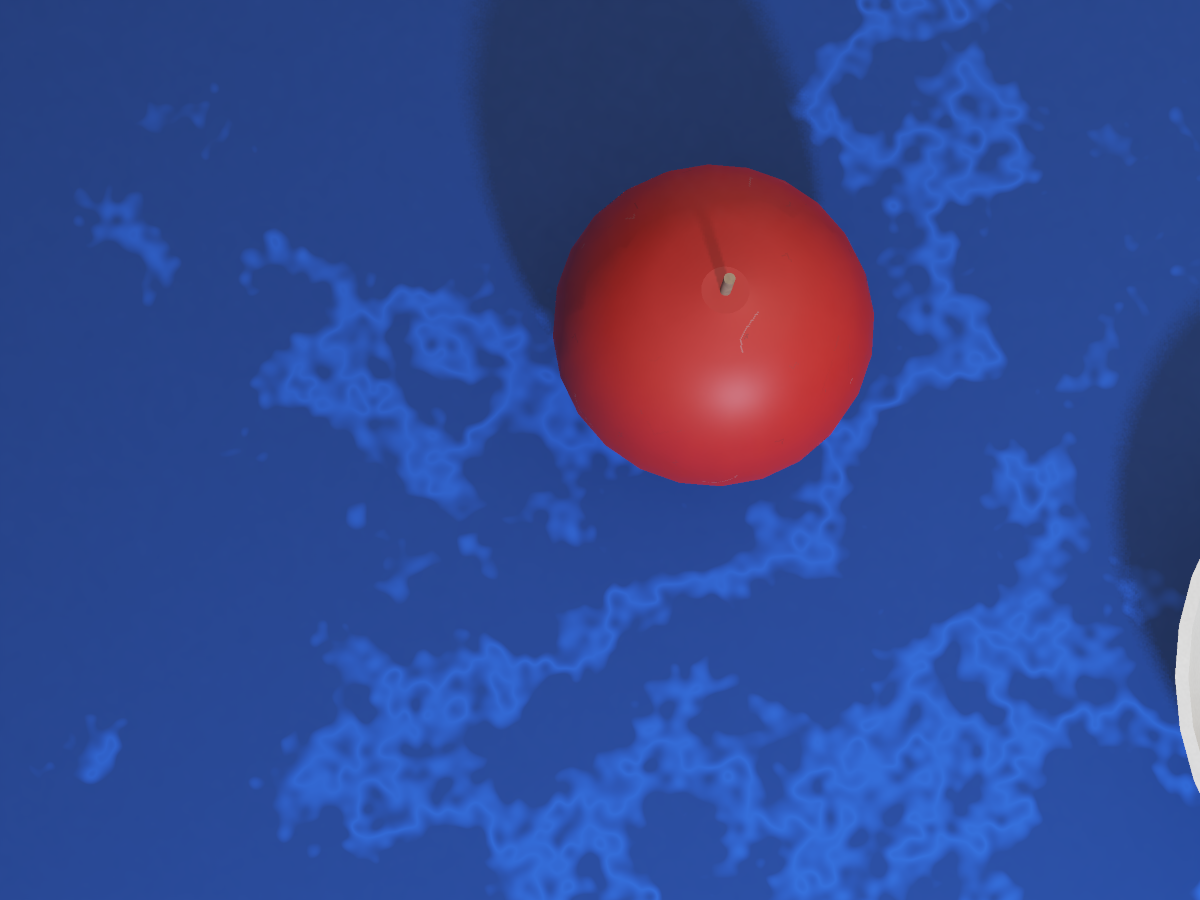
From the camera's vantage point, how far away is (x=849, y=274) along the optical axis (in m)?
0.597

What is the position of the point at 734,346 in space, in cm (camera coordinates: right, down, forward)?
(2.9, -2.2, 58.1)

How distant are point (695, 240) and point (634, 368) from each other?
1.21 inches

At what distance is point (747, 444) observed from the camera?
0.592 meters

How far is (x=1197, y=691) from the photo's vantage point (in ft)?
2.005

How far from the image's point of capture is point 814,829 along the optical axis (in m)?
0.629

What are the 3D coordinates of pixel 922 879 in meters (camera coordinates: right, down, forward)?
(0.075, 0.100, 0.627)

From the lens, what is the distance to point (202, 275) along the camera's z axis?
0.647 meters

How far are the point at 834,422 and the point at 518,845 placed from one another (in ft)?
0.405

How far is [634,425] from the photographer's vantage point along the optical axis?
0.594 m

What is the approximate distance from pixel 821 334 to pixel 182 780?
182 mm

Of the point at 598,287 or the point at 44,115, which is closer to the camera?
the point at 598,287

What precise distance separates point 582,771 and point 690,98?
0.546 ft

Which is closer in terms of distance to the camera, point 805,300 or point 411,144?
point 805,300

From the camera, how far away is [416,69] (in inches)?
25.92

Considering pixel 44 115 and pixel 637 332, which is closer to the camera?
pixel 637 332

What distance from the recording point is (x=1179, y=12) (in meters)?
0.669

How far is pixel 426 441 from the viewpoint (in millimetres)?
642

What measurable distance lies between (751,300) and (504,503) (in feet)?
0.302

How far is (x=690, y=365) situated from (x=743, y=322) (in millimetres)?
15

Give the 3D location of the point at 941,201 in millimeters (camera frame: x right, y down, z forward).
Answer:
(84, -61, 658)
